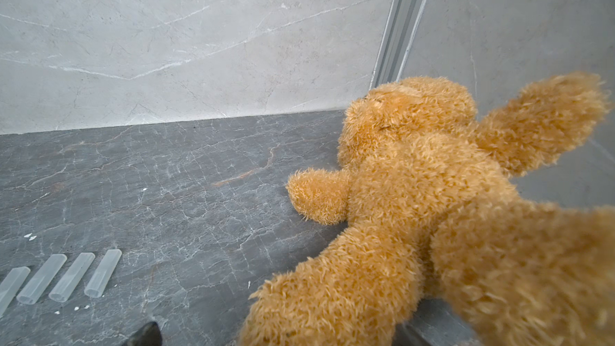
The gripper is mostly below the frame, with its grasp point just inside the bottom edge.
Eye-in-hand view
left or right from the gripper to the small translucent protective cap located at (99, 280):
Left.
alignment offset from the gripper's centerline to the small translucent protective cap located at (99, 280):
14.7 centimetres to the left, 5.0 centimetres down.
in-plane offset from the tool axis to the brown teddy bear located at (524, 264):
8.5 centimetres to the right, 3.3 centimetres up.
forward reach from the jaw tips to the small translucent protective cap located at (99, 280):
7.8 centimetres.
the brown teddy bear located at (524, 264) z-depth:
8.1 centimetres.
